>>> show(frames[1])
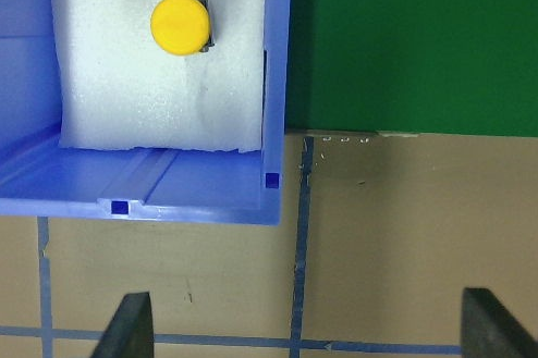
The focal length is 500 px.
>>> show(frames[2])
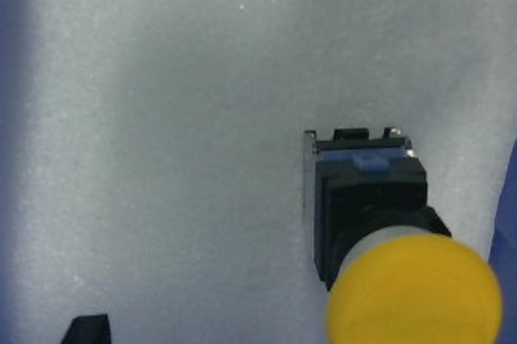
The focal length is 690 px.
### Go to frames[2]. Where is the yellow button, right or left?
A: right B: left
A: right

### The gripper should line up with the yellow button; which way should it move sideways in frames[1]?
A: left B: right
A: left

